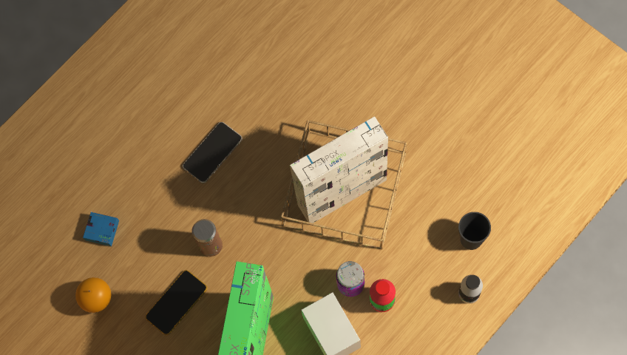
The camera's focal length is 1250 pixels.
**Question:** camera to the bottle near (470, 288) distance pls
(in feet)
**Answer:** 8.8 ft

**Question:** camera to the can near (207, 237) distance pls
(in feet)
**Answer:** 8.9 ft

**Question:** camera to the spot at (248, 345) distance pls
(in feet)
**Answer:** 8.2 ft

**Question:** camera to the box near (331, 327) distance pls
(in feet)
**Answer:** 8.8 ft

**Question:** camera to the spot at (365, 285) distance pls
(in feet)
**Answer:** 9.2 ft

**Question:** camera to the spot at (196, 277) distance pls
(in feet)
**Answer:** 9.3 ft

**Question:** What's the depth of the spot at (167, 89) in this frame? (in feet)
**Answer:** 9.8 ft

**Question:** How far is the box near (331, 327) to the can near (207, 237)? (in feet)
**Answer:** 1.1 ft

